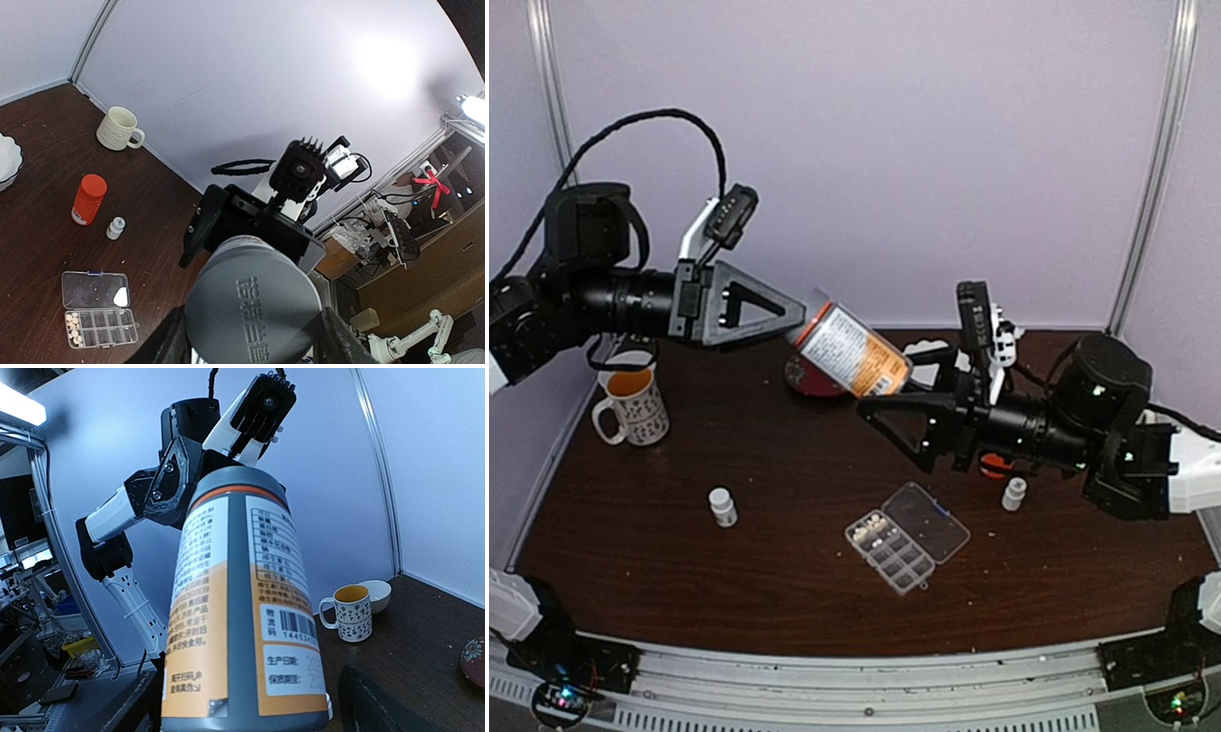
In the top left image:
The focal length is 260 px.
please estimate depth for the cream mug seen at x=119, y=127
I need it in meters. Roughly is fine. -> 0.59 meters
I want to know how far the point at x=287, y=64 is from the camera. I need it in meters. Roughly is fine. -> 0.64 meters
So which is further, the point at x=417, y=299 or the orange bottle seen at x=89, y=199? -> the point at x=417, y=299
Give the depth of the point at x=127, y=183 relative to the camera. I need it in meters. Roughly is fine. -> 0.61 meters
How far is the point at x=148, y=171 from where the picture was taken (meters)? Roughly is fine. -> 0.70 meters
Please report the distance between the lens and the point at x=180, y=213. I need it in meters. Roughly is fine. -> 0.68 meters
